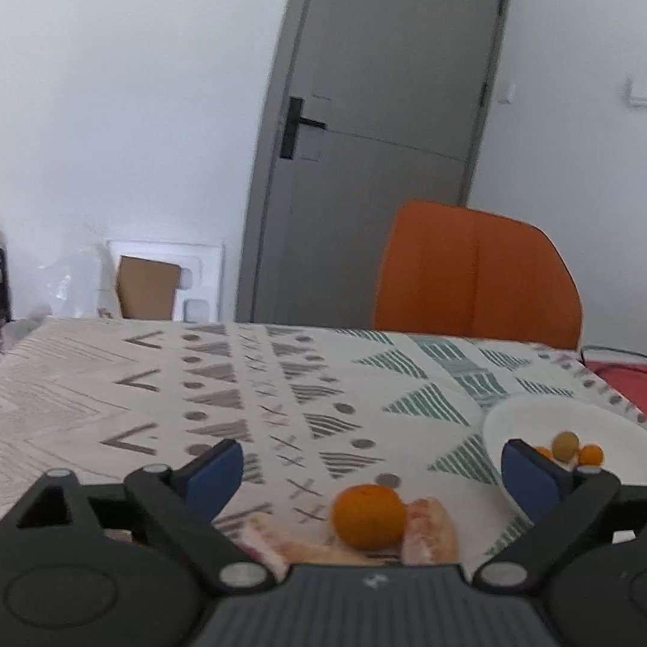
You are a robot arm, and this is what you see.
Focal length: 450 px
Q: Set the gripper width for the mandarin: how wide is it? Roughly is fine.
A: 4 cm.
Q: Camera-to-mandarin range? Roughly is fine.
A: 23 cm.
